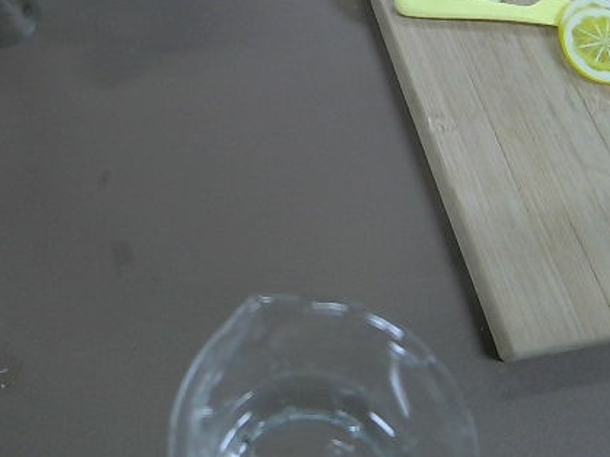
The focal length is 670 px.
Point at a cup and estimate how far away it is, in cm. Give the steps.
Position in the image: (303, 390)
Edge pixels: (179, 388), (457, 388)
Size in pixels = 457 - 179 = 278 px
Actual size: about 14.7 cm
Depth = focal length * actual size / size in pixels = 670 * 14.7 / 278 = 35.4 cm
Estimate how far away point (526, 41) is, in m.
0.463
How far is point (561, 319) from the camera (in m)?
0.362
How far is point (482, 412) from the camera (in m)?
0.352
